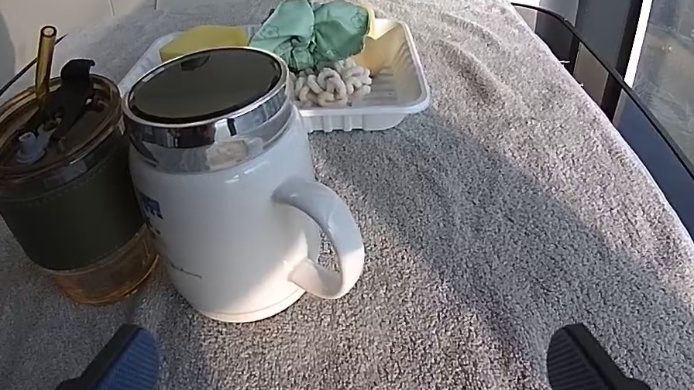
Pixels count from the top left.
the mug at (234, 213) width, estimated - 3.1 in
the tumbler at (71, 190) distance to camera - 7.6 in
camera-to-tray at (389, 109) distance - 13.5 in
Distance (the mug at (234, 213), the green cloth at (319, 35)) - 9.1 in
